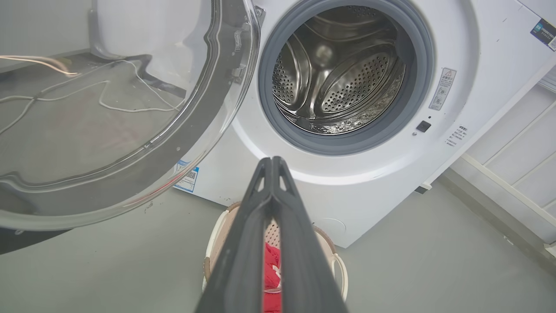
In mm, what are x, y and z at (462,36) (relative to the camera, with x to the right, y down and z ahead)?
(329, -204, 360)

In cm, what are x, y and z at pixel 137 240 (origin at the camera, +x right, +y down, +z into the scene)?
(-34.5, 22.1, 52.8)

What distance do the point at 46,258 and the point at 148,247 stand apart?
199 mm

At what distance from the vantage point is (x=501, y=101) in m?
0.398

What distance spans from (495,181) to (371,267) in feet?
4.773

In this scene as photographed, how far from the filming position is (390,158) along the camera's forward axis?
52.0cm

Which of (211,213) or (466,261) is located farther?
(466,261)

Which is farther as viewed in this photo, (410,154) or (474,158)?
(474,158)

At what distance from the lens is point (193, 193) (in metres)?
0.648

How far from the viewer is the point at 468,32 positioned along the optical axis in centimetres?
35.3

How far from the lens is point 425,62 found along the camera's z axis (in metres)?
0.393

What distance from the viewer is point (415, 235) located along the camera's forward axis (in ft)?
3.160

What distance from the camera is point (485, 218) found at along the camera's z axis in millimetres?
1387

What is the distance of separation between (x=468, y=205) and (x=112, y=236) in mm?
1980

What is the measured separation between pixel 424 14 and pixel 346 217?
511 millimetres

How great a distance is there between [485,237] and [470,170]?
1.960ft

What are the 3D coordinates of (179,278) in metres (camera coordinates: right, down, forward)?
(-0.227, 0.300, 0.498)

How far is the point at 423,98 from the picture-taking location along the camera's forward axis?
437mm

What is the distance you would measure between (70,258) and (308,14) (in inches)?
27.58

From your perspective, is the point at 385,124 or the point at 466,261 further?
the point at 466,261

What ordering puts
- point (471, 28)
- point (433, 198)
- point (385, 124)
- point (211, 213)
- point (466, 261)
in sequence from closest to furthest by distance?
1. point (471, 28)
2. point (385, 124)
3. point (211, 213)
4. point (466, 261)
5. point (433, 198)

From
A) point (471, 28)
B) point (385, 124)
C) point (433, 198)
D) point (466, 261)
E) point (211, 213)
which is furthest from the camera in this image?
point (433, 198)

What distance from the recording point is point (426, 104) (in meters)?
0.439
